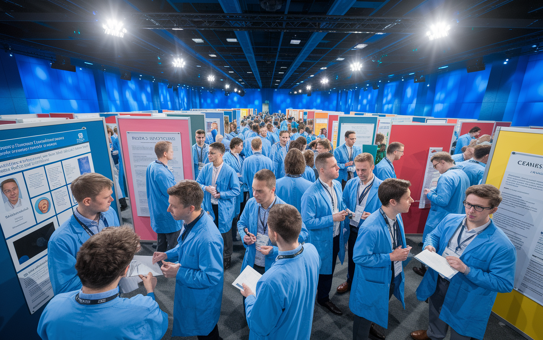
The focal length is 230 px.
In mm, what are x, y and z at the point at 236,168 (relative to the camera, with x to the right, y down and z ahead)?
(-770, -24, 5051)

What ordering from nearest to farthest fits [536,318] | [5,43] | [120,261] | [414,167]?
1. [120,261]
2. [536,318]
3. [414,167]
4. [5,43]

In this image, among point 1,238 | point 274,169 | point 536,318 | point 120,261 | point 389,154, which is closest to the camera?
point 120,261

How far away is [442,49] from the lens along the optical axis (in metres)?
9.36

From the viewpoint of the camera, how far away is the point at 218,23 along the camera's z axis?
7457mm

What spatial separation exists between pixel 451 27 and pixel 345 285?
7.30 meters

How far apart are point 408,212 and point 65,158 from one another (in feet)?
18.4

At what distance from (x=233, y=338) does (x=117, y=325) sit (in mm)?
1996

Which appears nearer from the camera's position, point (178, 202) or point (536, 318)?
point (178, 202)

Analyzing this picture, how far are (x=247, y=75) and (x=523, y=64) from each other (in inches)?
785

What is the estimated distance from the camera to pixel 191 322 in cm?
202

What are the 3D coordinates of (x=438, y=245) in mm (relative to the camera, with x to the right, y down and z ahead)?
(1796, 812, 2447)

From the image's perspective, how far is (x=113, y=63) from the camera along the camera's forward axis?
1452 cm

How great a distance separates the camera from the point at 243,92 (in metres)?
34.6

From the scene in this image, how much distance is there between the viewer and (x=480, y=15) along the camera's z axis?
600 centimetres

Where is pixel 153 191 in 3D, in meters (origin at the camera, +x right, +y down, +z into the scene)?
(-1.74, 0.31, 3.35)

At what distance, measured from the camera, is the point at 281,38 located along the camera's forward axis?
9516 millimetres

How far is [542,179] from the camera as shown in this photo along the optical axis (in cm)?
218

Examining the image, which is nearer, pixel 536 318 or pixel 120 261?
pixel 120 261

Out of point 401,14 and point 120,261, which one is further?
point 401,14

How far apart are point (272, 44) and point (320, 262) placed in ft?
35.7

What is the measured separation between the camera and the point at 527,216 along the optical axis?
228 cm

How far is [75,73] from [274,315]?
1756 centimetres
